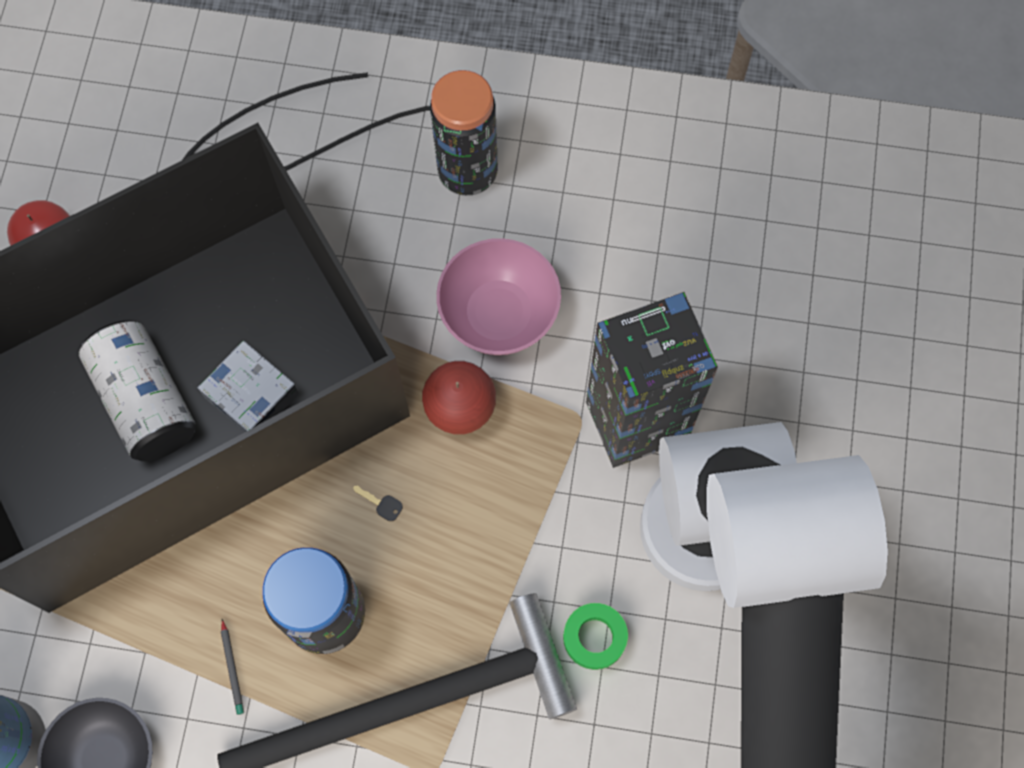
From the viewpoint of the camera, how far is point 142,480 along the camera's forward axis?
133.6 centimetres

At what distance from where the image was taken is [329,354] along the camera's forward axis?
4.512 feet

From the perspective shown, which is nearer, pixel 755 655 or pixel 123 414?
pixel 755 655

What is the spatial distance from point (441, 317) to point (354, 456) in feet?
0.514

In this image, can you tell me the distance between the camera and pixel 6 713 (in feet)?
3.864

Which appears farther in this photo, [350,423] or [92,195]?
[92,195]

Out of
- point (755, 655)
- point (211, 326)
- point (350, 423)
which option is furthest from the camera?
point (211, 326)

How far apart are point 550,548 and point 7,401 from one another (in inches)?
21.39

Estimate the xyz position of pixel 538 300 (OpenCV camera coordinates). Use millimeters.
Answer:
(26, -82, 1386)

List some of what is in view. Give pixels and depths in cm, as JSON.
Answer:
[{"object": "jar", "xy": [464, 132], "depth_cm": 130.9}]

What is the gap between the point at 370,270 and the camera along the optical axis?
4.625 ft

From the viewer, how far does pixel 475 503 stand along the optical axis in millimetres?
1330

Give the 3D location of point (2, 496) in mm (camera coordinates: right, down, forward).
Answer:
(-482, 106, 1332)

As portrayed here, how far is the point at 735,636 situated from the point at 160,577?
0.535 meters

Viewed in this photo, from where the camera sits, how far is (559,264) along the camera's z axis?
1.411 metres

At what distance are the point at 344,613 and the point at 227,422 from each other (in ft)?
0.866

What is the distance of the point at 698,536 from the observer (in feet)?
3.730

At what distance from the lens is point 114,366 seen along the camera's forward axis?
1.303m
